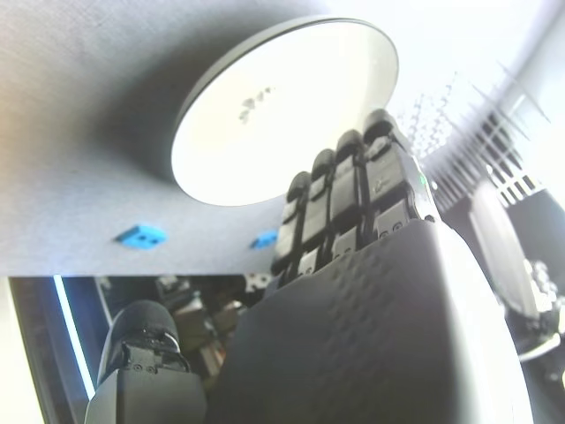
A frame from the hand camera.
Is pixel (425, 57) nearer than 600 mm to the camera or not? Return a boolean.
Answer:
true
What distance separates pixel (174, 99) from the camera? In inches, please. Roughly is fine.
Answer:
Pixel (174, 99) sits about 7 in away.
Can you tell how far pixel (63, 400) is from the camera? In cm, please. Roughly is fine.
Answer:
Maybe 41 cm.
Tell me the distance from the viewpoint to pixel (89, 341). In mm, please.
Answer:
I'd say 485 mm.
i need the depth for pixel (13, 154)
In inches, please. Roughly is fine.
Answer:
I'd estimate 6 in.
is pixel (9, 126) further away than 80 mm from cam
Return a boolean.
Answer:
true
